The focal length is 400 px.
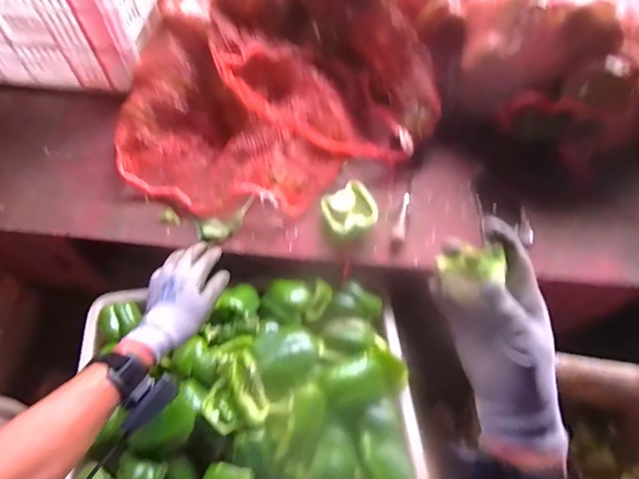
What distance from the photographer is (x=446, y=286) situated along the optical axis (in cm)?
33.7

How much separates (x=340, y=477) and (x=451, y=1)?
796mm

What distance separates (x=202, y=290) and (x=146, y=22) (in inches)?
24.03

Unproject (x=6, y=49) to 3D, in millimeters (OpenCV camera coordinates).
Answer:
(-618, -375, 790)

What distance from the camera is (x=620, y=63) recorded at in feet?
1.898

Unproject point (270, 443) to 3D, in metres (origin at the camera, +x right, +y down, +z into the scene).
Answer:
(-0.067, 0.279, 0.547)

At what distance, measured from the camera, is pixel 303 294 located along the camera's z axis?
0.662 meters

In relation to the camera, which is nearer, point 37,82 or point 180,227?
point 180,227

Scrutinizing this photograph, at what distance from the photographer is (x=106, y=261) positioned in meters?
1.014

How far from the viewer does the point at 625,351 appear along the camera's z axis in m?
0.829

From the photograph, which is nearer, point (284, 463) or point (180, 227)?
point (284, 463)

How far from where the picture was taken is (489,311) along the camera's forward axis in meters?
0.315

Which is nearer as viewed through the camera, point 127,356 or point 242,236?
point 127,356

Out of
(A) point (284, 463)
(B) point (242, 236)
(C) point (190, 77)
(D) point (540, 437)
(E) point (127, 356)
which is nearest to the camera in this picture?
(D) point (540, 437)

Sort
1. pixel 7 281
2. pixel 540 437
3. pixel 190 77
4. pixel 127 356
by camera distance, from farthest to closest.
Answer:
pixel 7 281, pixel 190 77, pixel 127 356, pixel 540 437

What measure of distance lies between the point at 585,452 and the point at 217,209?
851 millimetres

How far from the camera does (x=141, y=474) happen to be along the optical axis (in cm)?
53.0

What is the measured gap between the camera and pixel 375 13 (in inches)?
28.66

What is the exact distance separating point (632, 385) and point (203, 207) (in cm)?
79.8

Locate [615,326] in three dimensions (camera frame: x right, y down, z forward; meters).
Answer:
(0.621, 0.182, 0.839)

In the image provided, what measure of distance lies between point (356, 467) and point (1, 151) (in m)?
0.848

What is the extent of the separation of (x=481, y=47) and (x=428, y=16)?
12.2 centimetres

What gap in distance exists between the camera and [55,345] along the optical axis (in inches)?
39.20
